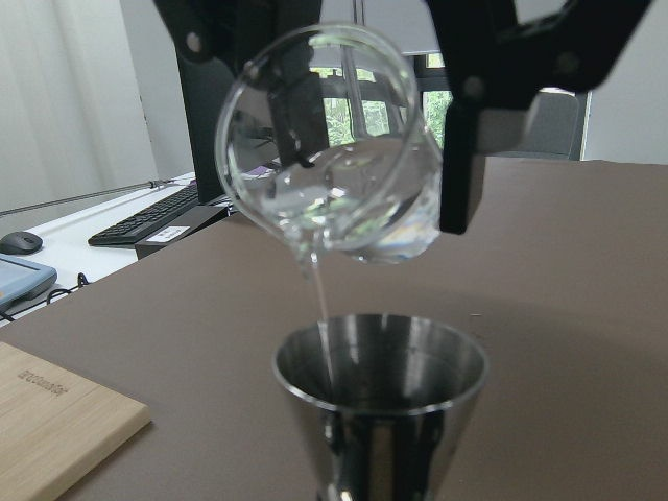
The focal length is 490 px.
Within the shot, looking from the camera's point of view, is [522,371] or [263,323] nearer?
[522,371]

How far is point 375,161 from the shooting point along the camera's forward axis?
11.3 cm

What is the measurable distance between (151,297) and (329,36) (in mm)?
586

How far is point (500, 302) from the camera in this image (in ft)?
1.835

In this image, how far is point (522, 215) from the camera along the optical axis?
0.810 m

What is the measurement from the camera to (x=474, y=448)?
0.365 metres

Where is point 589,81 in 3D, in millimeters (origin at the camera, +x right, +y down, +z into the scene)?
(51, -34, 96)

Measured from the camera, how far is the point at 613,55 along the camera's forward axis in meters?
0.093

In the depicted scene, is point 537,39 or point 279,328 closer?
point 537,39

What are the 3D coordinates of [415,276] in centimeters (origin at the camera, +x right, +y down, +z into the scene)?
(10.6, 3.0, 63.4)

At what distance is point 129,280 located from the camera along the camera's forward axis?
0.689 meters

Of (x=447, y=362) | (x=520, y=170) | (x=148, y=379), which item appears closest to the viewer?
(x=447, y=362)

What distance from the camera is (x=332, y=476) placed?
172 mm

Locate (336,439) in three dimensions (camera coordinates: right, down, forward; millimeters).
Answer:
(1, 60, 155)

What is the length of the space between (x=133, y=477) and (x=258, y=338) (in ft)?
0.628

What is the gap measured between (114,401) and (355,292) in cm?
29.5

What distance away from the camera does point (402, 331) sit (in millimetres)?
204

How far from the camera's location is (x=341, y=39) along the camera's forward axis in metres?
0.108

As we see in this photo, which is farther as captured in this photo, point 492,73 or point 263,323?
point 263,323

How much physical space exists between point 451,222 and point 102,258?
1040mm

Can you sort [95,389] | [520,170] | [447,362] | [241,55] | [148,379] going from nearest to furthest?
[241,55], [447,362], [95,389], [148,379], [520,170]

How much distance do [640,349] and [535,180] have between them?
1.964 ft

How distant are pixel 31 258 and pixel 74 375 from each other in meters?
0.748
